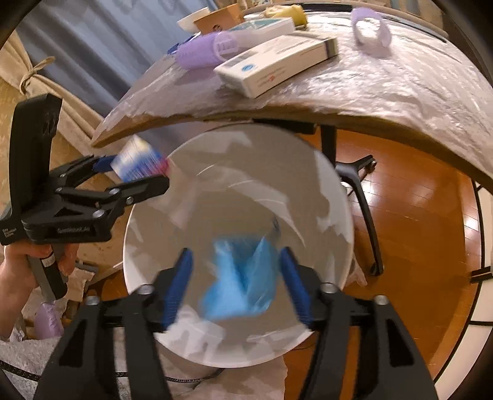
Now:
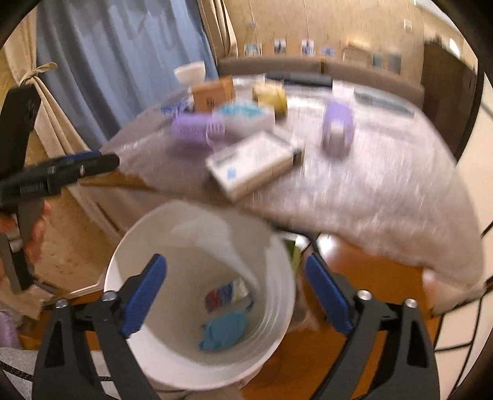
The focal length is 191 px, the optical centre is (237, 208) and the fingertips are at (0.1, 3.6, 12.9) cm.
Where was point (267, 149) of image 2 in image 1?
[289, 41]
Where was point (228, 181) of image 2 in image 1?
[243, 73]
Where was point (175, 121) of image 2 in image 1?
[179, 48]
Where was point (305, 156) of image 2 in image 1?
[339, 52]
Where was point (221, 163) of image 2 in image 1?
[233, 63]
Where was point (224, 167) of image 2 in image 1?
[237, 63]
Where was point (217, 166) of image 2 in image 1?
[228, 66]
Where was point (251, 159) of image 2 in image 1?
[270, 51]
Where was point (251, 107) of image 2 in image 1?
[264, 20]
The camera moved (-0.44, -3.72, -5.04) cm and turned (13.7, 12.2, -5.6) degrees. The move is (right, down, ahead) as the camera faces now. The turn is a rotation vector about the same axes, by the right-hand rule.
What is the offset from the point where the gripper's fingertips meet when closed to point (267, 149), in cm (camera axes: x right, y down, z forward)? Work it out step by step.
In image 1: (289, 41)
Lens distortion: too large to triangulate
Estimated depth ≈ 18.7 cm
Right of the camera ≈ 3.1 cm
Down from the camera ≈ -6.1 cm
From the fingertips = (right, down, depth) - fingertips = (3.1, -6.1, 18.7) - (0.1, 3.6, 12.9) = (3.0, -9.7, 5.8) cm
If I closed now, would that point be between the fingertips? no
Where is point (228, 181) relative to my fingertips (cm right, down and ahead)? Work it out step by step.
In image 1: (243, 73)
Lens distortion: too large to triangulate
Estimated depth ≈ 16.8 cm
Right of the camera = (x - centre x) × depth / focal length = (228 - 237) × 16.8 / 191 = -0.8 cm
Down from the camera = (y - centre y) × depth / focal length = (181 - 208) × 16.8 / 191 = -2.4 cm
From the fingertips = (right, down, depth) - fingertips = (-0.8, -2.4, 16.8) - (0.1, 3.6, 12.9) = (-0.9, -6.0, 3.9) cm
If I closed now, would that point be between the fingertips? no
